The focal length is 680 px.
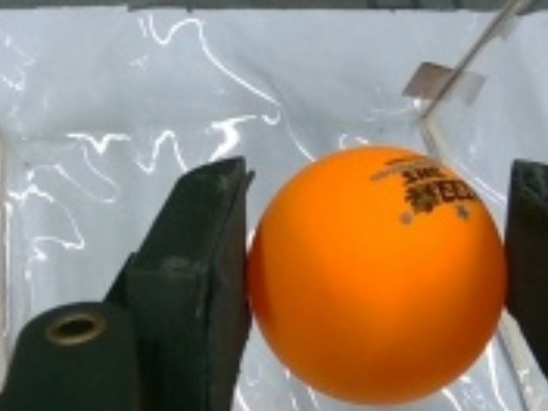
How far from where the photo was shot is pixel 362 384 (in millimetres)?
83

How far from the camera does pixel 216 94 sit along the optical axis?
1.114 feet

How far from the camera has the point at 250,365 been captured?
30.7cm

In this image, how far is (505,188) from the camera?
37.3 centimetres

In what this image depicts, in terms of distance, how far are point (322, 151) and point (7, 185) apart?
15.1 cm

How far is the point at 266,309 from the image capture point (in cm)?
8.8

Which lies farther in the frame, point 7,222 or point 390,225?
point 7,222

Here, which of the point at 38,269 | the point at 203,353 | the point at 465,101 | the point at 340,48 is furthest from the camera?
the point at 340,48

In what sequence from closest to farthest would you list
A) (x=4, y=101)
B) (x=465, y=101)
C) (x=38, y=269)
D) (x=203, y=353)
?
1. (x=203, y=353)
2. (x=38, y=269)
3. (x=4, y=101)
4. (x=465, y=101)

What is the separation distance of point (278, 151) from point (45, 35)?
5.23 inches

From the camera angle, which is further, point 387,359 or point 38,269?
point 38,269

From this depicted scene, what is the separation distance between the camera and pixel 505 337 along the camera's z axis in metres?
0.335

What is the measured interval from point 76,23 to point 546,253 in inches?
12.58

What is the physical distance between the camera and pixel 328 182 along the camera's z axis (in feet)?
0.278

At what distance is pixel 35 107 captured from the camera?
33.2 cm

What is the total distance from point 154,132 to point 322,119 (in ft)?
0.292

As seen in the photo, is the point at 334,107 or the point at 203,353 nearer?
the point at 203,353

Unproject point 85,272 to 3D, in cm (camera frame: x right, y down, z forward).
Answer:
(-8.3, 2.9, 30.8)

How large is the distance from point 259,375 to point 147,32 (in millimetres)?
181

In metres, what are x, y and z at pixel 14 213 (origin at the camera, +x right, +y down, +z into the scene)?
(-0.116, 0.003, 0.313)

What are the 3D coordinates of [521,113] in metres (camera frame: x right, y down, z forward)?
(0.150, -0.056, 0.398)

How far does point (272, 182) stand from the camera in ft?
1.103

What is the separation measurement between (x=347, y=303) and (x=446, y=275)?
0.039 feet
